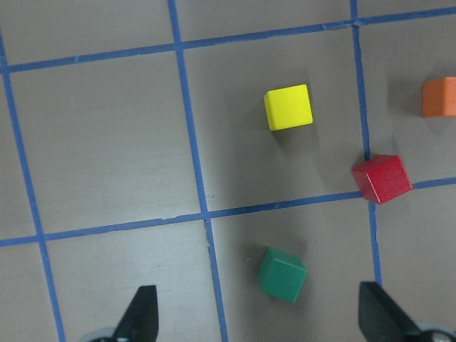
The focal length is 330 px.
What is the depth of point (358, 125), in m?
0.488
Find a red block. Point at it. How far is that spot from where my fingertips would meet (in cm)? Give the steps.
Where the fingertips would meet: at (255, 290), depth: about 16.0 cm
Red block: at (380, 177), depth: about 44.6 cm
Forward = object depth - fingertip depth = 44.6 - 16.0 = 28.6 cm
Right of the fingertips: about 19.0 cm
Down from the fingertips: about -4.9 cm
Total distance = sqrt(forward^2 + right^2 + down^2) = sqrt(28.6^2 + 19.0^2 + (-4.9)^2) = 34.7 cm
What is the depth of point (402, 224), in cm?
50.2
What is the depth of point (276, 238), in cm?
49.9
